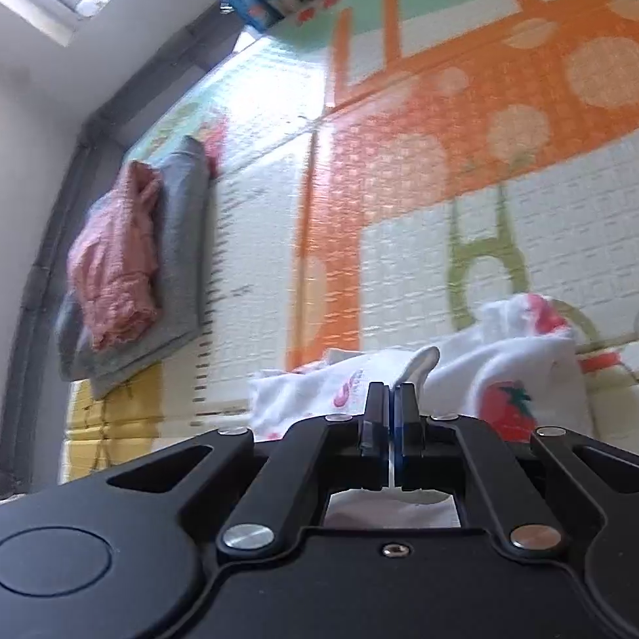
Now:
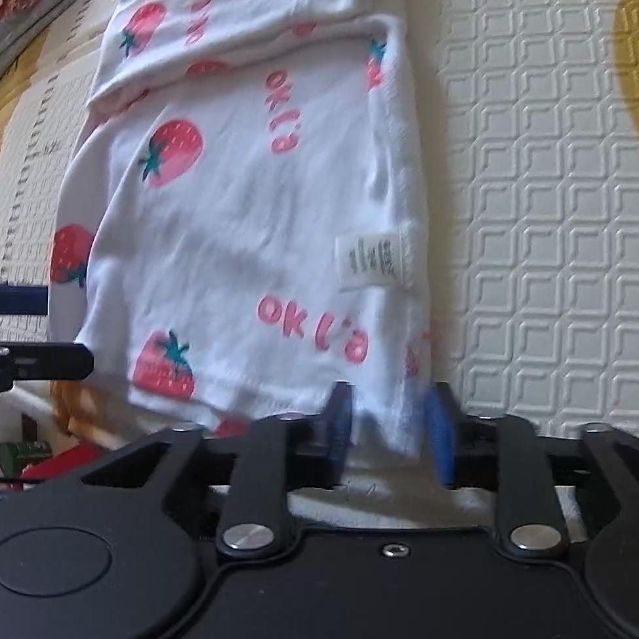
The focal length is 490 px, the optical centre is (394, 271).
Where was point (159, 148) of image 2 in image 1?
hidden
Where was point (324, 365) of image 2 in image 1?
out of view
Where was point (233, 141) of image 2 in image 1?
hidden
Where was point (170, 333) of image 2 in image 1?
out of view
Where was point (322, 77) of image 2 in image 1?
hidden
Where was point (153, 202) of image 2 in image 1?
out of view
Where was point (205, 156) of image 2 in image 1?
hidden
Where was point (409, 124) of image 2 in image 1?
hidden
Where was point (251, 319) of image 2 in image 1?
out of view
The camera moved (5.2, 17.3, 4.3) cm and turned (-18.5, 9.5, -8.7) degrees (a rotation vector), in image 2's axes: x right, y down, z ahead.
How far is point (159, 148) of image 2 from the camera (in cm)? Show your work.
Match in image 1: hidden, so can't triangulate
Estimated depth: about 24.2 cm
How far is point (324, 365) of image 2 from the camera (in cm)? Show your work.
Match in image 1: out of view, so can't triangulate
Estimated depth: about 18.8 cm
